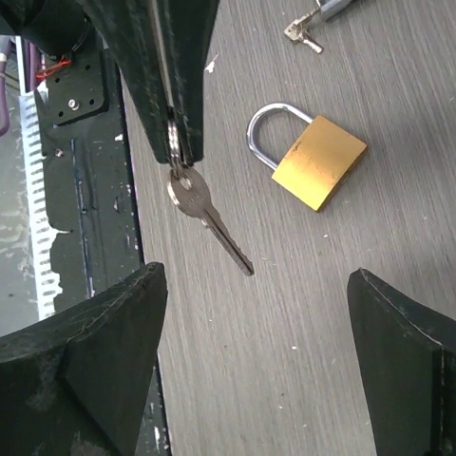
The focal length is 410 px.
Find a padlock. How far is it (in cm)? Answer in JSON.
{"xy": [325, 154], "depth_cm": 32.9}
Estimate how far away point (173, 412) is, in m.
0.362
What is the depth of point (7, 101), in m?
0.466
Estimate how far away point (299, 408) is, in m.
0.330
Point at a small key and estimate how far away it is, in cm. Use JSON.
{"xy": [187, 189], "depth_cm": 12.8}
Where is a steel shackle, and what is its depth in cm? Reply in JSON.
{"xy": [277, 106], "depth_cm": 36.1}
